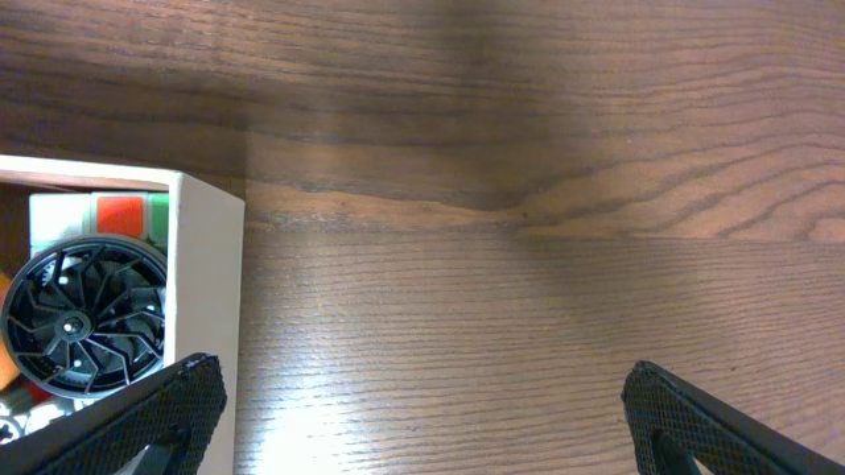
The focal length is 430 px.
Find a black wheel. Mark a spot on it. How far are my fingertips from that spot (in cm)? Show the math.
Where the fingertips would meet: at (417, 393), depth ≈ 9.5 cm
Black wheel: at (83, 308), depth ≈ 13.1 cm
Forward = object depth − fingertip depth = 13.1 − 9.5 = 3.6 cm
Right of the fingertips ≈ -10.4 cm
Down from the fingertips ≈ -1.2 cm
Straight-line distance = √(forward² + right² + down²) = √(3.6² + (-10.4)² + (-1.2)²) = 11.1 cm
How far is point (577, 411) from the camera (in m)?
0.258
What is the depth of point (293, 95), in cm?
22.5
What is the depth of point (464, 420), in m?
0.242
